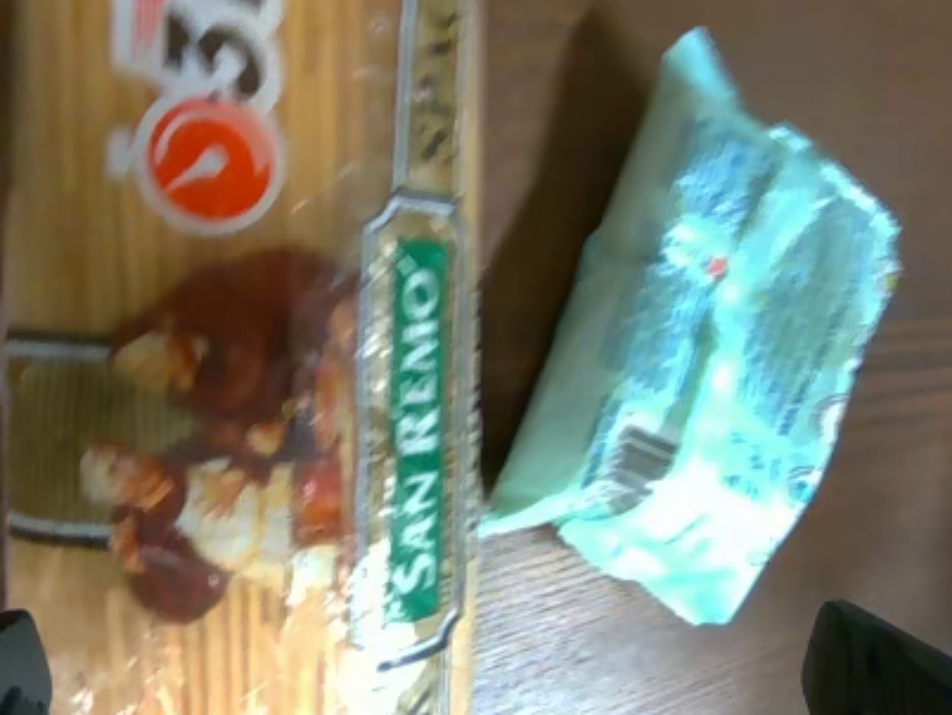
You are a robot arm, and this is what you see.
Operator: need width of the green packet at (x=737, y=278)
Give it in inches. Reply in plain English.
Robot: The width of the green packet at (x=737, y=278) is 3.0in.
Operator: From end to end, how long is the green packet at (x=737, y=278)? Give it in inches. Reply in plain English.
Robot: In the real world, the longest dimension of the green packet at (x=737, y=278) is about 4.5in.
